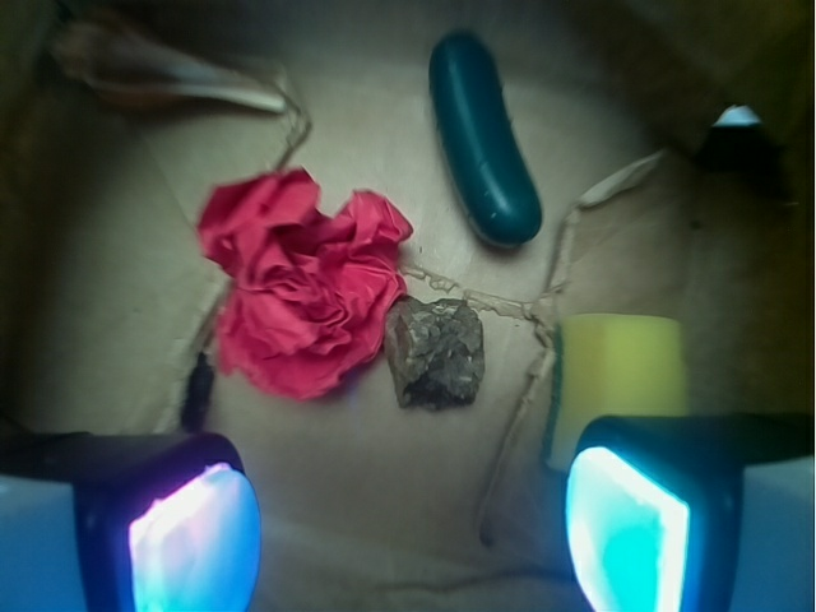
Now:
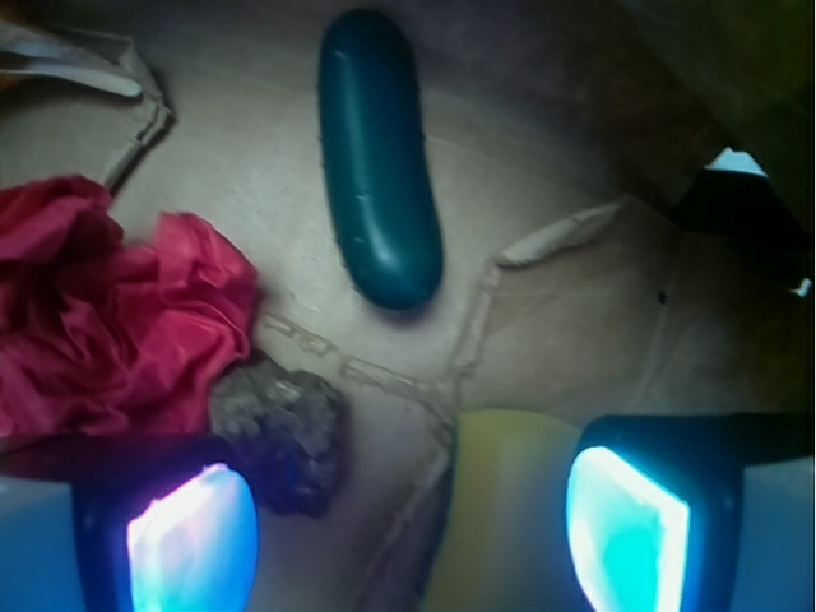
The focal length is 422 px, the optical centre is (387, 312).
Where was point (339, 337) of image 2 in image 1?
[460, 276]
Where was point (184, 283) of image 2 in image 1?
[370, 240]
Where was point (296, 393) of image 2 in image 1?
[453, 309]
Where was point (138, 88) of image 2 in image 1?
[282, 103]
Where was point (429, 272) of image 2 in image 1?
[535, 214]
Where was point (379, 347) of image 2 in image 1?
[489, 281]
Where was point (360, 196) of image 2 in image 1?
[481, 165]
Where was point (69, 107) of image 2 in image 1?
[220, 122]
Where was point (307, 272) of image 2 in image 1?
[429, 231]
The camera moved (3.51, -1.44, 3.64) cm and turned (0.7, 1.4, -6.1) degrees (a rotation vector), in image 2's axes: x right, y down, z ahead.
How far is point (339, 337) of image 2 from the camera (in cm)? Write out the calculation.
Same point in image 1: (460, 276)
Lens distortion: small
With the camera's turn undone = (460, 276) rotated by (-0.7, -1.4, 6.1) degrees = (452, 289)
Shift in x = 452 − 339 = 113 px
Pixels from centre = 452 − 387 = 65 px
Depth = (focal length × move right − pixels from centre × move ahead) ÷ shift = (422 × 3.51 − 65 × 3.64) ÷ 113 = (1481.22 − 236.6) ÷ 113 = 1244.62 ÷ 113 = 11.0 cm
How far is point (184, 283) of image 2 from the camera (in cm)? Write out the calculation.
Same point in image 1: (370, 240)
Lens distortion: small
With the camera's turn undone = (370, 240) rotated by (-0.7, -1.4, 6.1) degrees = (367, 243)
Shift in x = 367 − 184 = 183 px
Pixels from centre = 367 − 387 = -20 px
Depth = (focal length × move right − pixels from centre × move ahead) ÷ shift = (422 × 3.51 − (-20) × 3.64) ÷ 183 = (1481.22 − (-72.8)) ÷ 183 = 1554.02 ÷ 183 = 8.5 cm
